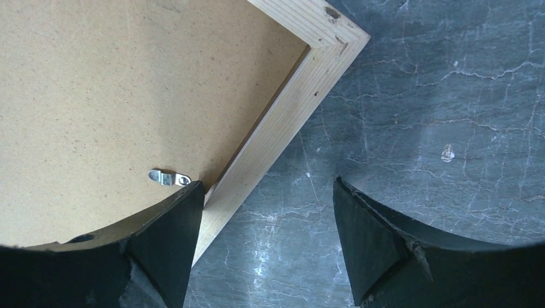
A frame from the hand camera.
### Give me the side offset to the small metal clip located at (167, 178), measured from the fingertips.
For the small metal clip located at (167, 178): 5.4 centimeters to the left.

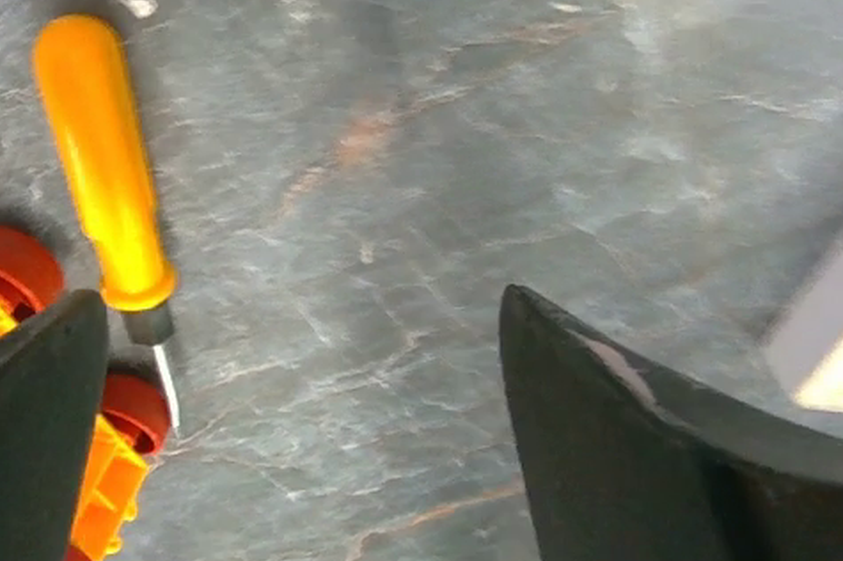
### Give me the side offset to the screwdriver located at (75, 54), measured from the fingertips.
For the screwdriver located at (75, 54): 4.4 centimeters to the left.

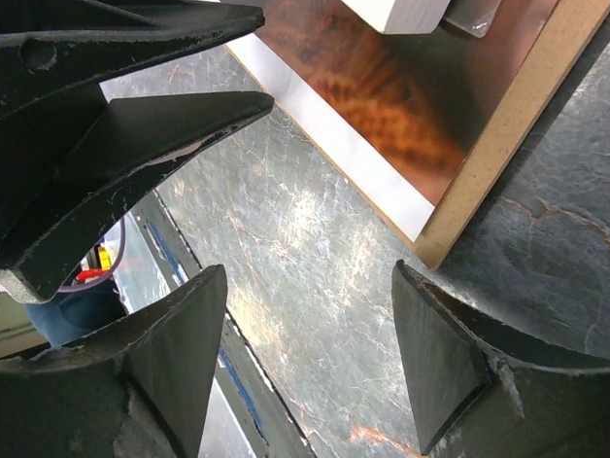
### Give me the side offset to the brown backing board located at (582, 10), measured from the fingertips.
For the brown backing board located at (582, 10): 6.0 centimeters to the right.

